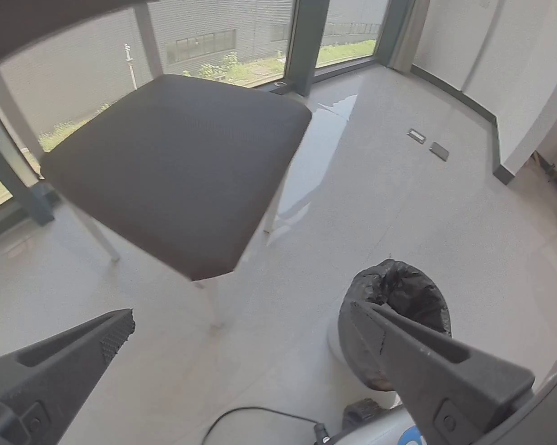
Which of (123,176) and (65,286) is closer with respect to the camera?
(123,176)

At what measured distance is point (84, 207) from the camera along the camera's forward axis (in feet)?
0.766

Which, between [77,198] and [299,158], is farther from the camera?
[299,158]

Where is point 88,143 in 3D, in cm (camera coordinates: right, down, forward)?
(-28.9, -11.8, 27.0)

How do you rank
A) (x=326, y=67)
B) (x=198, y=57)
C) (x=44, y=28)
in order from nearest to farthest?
1. (x=44, y=28)
2. (x=198, y=57)
3. (x=326, y=67)

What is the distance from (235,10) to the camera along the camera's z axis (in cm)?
75.2

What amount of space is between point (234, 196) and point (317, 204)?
2.079 ft

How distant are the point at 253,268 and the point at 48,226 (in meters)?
0.739

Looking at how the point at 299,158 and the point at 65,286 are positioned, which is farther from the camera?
the point at 299,158

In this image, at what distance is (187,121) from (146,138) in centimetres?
7.3

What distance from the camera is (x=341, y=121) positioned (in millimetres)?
1233

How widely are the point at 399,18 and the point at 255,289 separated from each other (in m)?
2.648

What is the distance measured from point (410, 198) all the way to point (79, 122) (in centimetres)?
136.9

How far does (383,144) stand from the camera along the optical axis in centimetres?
118.2

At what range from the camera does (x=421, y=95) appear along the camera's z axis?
1.782 meters

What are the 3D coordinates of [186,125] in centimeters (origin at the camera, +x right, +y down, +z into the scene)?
(-13.8, -14.8, 31.9)

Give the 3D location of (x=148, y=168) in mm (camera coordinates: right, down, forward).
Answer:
(-165, -67, 263)

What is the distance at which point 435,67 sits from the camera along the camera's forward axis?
1.955 meters

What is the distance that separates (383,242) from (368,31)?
1.983m

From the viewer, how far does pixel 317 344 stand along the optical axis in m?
0.609

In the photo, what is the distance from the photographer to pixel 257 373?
541mm

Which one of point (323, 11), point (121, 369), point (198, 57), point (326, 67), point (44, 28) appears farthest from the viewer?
point (326, 67)

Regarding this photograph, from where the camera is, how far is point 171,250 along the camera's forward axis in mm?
222
